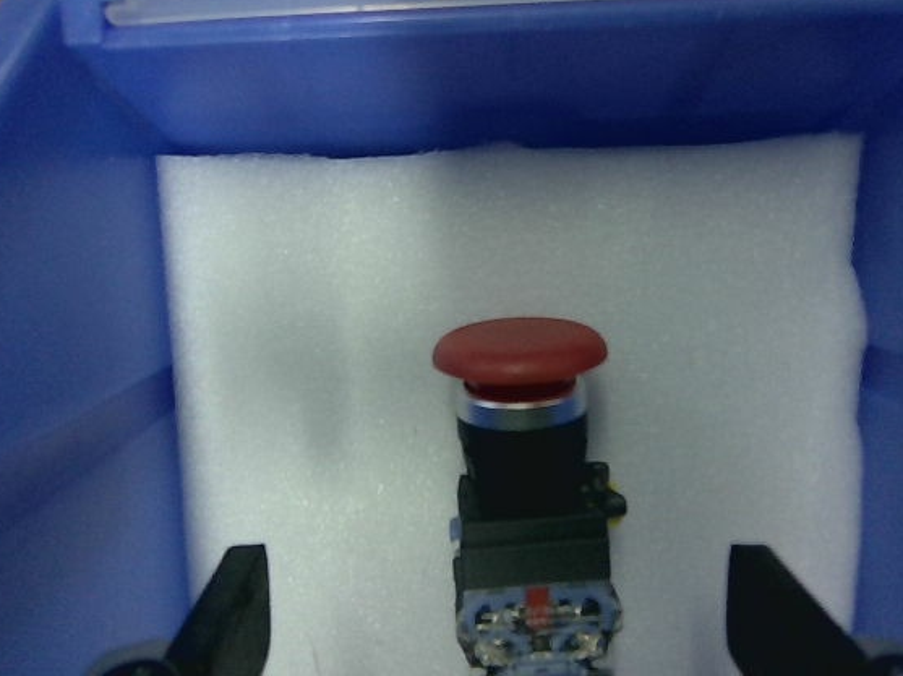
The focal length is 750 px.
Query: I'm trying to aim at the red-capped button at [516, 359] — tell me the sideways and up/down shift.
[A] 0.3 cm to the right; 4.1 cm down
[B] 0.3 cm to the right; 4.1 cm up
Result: [B] 0.3 cm to the right; 4.1 cm up
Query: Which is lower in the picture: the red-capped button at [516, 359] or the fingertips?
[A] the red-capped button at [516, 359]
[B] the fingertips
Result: [B] the fingertips
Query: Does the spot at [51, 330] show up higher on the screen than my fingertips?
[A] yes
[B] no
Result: [A] yes
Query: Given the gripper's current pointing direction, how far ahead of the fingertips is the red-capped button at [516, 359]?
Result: 1.4 cm.
